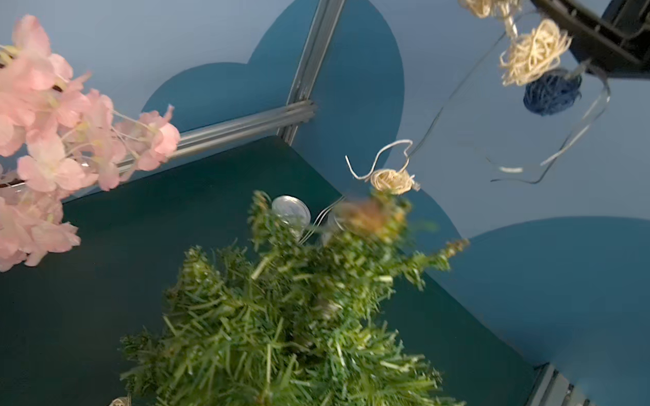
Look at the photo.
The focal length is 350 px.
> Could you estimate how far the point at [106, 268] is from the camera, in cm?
Maybe 46.1cm.
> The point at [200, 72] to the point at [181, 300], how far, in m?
The distance is about 0.504m.
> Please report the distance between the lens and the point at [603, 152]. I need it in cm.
Roughly 58.3cm from the viewpoint.
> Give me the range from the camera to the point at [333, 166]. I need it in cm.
The point at [333, 166] sits about 84.8cm away.
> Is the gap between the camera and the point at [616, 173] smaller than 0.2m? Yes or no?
No
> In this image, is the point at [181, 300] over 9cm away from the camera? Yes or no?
Yes
